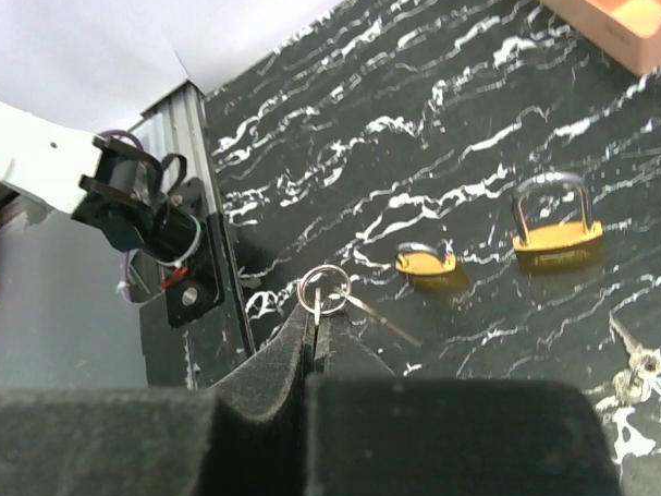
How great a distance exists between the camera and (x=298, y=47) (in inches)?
25.45

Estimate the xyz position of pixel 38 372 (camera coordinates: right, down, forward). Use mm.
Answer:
(-364, 155, 593)

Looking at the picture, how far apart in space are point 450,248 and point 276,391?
34.2 centimetres

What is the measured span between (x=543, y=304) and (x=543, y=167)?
12.3 centimetres

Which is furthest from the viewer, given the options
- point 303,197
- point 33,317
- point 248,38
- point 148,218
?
point 248,38

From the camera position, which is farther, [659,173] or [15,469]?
[659,173]

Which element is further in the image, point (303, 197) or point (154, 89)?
point (154, 89)

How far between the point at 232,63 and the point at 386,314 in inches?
20.24

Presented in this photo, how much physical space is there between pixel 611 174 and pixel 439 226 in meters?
0.140

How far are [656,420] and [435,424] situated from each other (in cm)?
32.5

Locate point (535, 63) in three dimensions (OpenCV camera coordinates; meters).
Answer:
(0.196, -0.176, 0.446)

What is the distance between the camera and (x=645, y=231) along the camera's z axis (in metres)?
0.330

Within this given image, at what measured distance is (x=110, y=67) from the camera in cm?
68.5

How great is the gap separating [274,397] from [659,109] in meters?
0.422

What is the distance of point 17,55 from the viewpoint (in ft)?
2.093

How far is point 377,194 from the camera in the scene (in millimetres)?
463

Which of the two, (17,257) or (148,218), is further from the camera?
(17,257)

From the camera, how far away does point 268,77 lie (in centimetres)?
64.7

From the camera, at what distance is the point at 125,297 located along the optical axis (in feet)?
1.888

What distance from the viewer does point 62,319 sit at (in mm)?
618

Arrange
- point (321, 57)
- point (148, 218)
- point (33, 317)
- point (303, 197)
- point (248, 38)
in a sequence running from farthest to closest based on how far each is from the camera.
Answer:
point (248, 38) > point (33, 317) > point (321, 57) > point (303, 197) > point (148, 218)

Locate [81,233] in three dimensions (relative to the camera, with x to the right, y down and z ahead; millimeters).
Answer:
(-361, -20, 693)

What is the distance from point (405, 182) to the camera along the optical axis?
1.487 feet
